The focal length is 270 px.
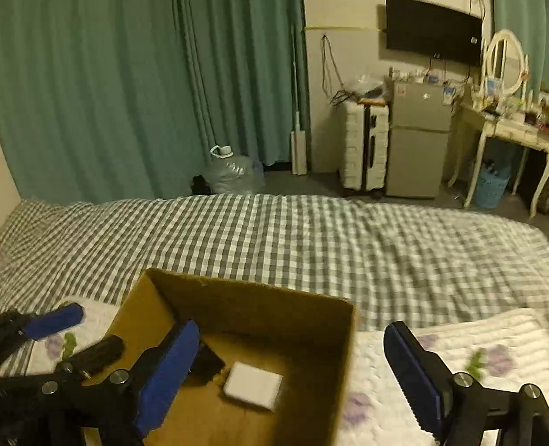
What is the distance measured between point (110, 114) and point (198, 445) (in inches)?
58.16

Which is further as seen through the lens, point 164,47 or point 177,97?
point 177,97

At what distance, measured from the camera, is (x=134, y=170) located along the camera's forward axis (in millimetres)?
1411

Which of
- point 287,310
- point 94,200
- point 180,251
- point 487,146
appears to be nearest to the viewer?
point 287,310

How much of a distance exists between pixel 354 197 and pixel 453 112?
3.354ft

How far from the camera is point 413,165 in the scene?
1597 millimetres

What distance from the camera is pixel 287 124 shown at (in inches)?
81.11

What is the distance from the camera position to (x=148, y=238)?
0.456 metres

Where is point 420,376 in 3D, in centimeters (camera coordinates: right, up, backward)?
(4.7, -4.9, -6.9)

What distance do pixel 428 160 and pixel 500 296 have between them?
155.8cm

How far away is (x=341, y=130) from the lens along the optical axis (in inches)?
65.36

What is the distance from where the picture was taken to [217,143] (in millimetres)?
2235

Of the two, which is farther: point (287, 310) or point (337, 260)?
point (337, 260)

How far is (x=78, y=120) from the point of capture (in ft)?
3.188

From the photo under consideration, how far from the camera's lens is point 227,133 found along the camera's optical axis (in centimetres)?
217.8

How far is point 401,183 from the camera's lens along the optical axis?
5.521ft

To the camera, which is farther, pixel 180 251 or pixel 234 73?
pixel 234 73

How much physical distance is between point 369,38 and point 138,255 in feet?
6.353

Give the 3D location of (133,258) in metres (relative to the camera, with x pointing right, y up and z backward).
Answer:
(-0.241, -0.055, -0.419)

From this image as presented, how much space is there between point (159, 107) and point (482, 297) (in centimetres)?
189.6

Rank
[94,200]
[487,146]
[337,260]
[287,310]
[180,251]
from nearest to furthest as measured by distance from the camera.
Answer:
[287,310]
[337,260]
[180,251]
[94,200]
[487,146]

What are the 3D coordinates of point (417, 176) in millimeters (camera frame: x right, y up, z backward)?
(947, 333, -1631)

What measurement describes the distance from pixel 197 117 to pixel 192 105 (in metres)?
0.110
